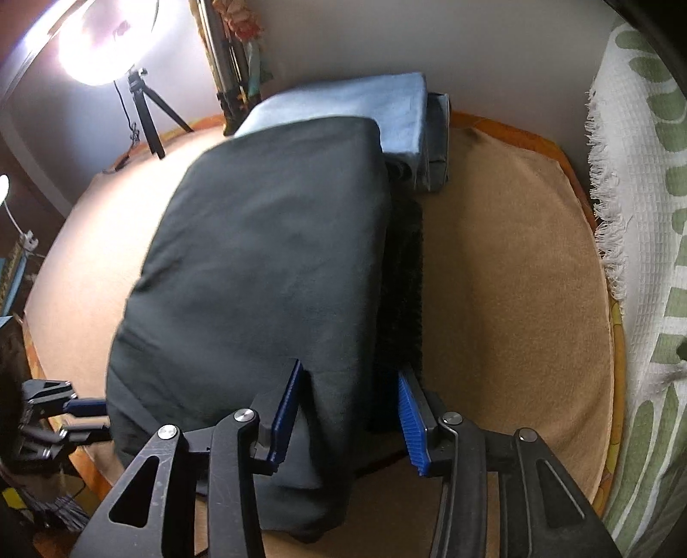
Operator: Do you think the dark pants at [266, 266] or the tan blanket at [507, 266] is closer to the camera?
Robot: dark pants
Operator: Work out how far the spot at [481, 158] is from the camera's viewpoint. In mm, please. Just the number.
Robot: 239
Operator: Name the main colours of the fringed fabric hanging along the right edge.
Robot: The fringed fabric is white with green shapes.
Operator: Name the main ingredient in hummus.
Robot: Chickpeas
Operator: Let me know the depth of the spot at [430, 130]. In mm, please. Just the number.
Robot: 231
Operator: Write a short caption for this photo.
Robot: Robot gripper over folded laundry
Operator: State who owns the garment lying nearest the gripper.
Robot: I can't tell from the photo who owns that garment.
